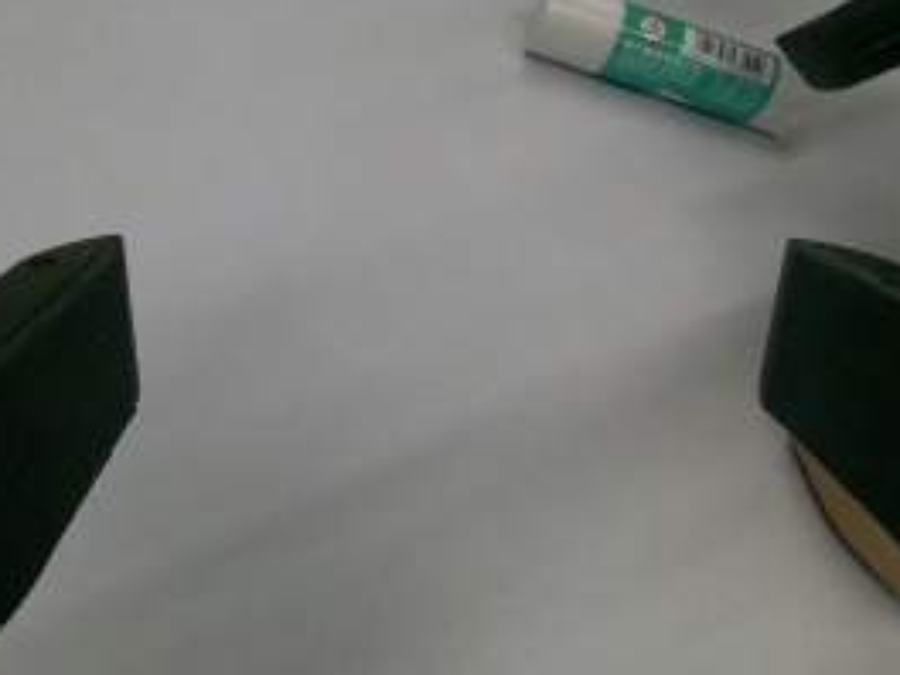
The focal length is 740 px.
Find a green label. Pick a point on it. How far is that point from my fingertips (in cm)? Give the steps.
Where the fingertips would meet: at (465, 315), depth ≈ 11.4 cm
Green label: at (676, 59), depth ≈ 24.4 cm
Ahead = object depth − fingertip depth = 24.4 − 11.4 = 13.0 cm
Right of the fingertips ≈ 8.1 cm
Down from the fingertips ≈ -7.6 cm
Straight-line distance = √(ahead² + right² + down²) = √(13.0² + 8.1² + (-7.6)²) = 17.1 cm
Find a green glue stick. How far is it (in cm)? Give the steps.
Location: (594, 32)
Opposite edges: (537, 11), (804, 106)
Size in the image = √((804 − 537)² + (106 − 11)²) = 283 px
Actual size ≈ 9.6 cm
Depth = focal length × actual size / size in the image = 740 × 9.6 / 283 = 25.1 cm
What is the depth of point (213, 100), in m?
0.22
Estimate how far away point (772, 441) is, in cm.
19.8
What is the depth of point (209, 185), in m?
0.20
